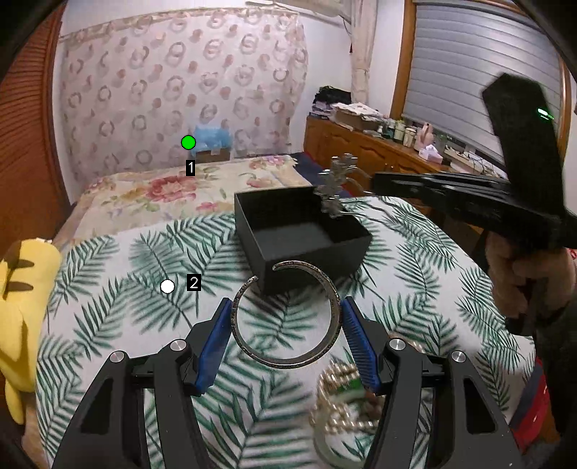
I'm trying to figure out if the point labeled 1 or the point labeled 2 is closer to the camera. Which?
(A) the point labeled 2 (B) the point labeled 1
A
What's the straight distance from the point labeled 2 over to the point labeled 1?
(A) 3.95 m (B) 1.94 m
B
